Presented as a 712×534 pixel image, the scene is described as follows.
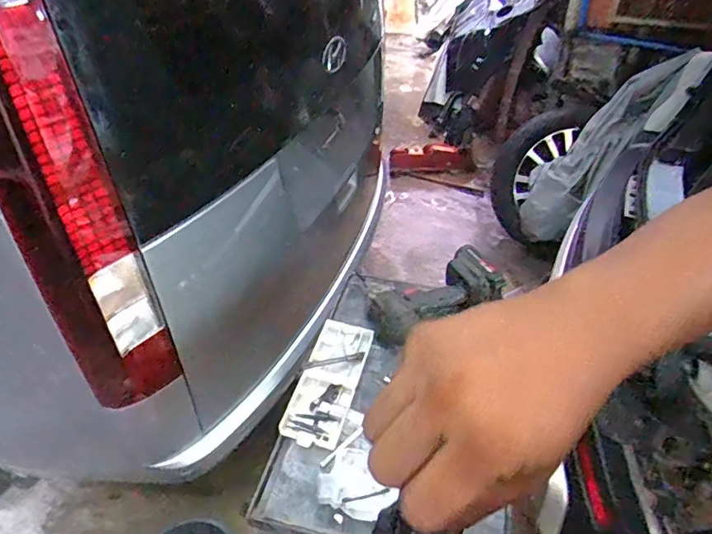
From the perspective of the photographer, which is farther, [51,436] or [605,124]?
[605,124]

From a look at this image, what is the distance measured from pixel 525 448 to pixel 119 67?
49.98 inches

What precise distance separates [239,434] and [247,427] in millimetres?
40

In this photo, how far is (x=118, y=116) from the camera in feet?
4.152

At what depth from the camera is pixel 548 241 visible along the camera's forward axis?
2.242 meters

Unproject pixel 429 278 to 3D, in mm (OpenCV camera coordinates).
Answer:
(354, 58, 2454)

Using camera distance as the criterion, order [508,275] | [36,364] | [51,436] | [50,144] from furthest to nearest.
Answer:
[508,275] → [51,436] → [36,364] → [50,144]

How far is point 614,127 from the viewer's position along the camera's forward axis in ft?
7.681

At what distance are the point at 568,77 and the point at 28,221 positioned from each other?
2.520m

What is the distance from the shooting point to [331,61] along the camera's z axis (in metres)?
1.255

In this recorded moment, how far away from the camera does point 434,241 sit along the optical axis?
2530 millimetres

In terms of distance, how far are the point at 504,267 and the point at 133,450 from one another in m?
1.812

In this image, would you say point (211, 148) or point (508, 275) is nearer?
point (211, 148)

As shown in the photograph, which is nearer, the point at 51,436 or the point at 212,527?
the point at 51,436

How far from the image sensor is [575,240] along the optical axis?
6.093 ft

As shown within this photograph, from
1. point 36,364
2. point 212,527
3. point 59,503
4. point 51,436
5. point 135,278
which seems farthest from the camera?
point 59,503

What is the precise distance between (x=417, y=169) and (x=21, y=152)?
233.7cm

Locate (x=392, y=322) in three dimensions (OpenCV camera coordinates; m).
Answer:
(0.062, 0.094, 0.864)

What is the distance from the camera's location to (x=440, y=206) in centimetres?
269.6

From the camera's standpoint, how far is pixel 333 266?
1.648 m

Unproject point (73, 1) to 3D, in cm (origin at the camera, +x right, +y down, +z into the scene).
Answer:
(-60.6, -56.9, 109.4)

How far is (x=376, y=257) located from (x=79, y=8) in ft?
5.086

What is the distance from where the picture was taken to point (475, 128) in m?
2.761
